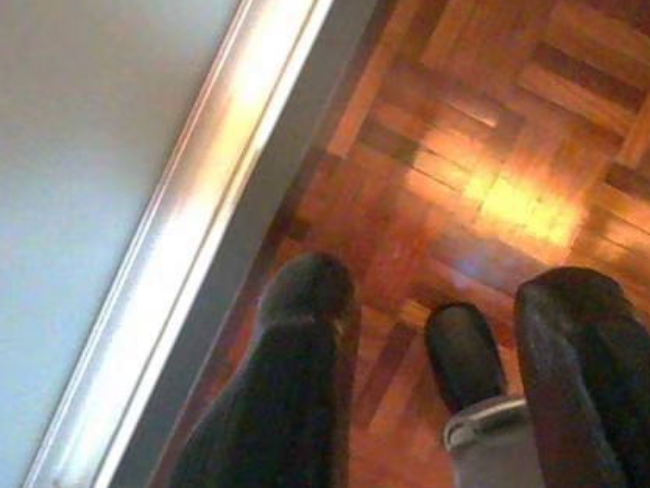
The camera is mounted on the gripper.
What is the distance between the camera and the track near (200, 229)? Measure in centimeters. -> Depth: 52.7 centimeters.
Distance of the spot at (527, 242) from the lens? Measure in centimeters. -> Close to 63.1 centimeters.
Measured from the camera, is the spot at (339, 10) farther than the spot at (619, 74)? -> No
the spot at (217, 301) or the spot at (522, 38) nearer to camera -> The closer one is the spot at (217, 301).
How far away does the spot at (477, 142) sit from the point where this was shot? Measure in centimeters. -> The spot at (477, 142) sits about 63.5 centimeters away.
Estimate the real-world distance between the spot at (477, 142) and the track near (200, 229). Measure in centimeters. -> Approximately 29.1 centimeters.
